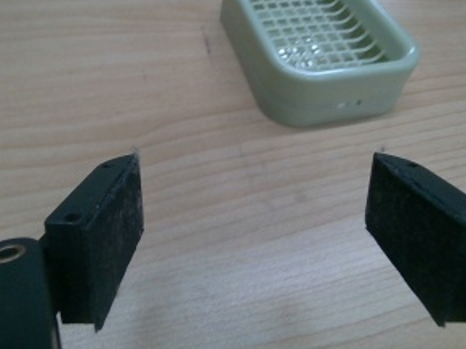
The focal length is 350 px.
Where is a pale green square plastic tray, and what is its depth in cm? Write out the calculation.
Position in the image: (329, 56)
Edge pixels: (233, 45), (415, 45)
Size in the image = 415 - 233 = 182 px
Actual size ≈ 10.3 cm
Distance = focal length * actual size / size in the image = 350 * 10.3 / 182 = 19.8 cm
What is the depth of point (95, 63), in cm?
21.2
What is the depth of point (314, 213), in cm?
16.0
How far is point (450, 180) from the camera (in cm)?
17.6
